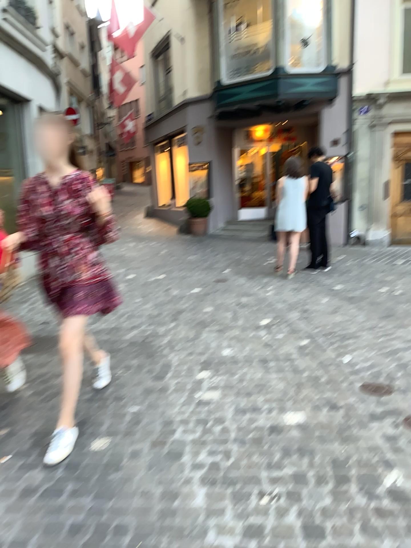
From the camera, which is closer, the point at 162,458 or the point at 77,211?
the point at 162,458

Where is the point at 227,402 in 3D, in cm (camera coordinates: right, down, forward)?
(14, 82, 279)

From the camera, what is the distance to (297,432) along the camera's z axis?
2426 mm

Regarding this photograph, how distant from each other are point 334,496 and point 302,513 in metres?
0.18

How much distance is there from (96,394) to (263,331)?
1685 millimetres

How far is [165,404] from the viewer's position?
2.78m

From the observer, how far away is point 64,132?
2.44 meters

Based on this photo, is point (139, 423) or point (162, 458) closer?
point (162, 458)

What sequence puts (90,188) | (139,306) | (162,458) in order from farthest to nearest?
1. (139,306)
2. (90,188)
3. (162,458)

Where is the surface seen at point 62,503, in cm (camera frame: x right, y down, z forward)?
(-60, 99, 193)

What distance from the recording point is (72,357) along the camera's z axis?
2.70 meters

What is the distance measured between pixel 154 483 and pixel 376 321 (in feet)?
9.49

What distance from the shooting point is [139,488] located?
2020 millimetres

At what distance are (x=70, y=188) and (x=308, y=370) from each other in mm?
1989

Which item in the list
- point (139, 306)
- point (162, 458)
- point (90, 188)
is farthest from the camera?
point (139, 306)

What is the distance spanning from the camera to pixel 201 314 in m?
4.60

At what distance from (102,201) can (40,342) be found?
1.74m

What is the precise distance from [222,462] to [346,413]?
834 millimetres

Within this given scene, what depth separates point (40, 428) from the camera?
2.52 meters

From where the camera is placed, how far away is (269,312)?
4656 millimetres

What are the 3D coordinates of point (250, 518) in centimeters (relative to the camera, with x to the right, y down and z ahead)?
(18, 99, 182)

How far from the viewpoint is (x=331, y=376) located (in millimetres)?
3092
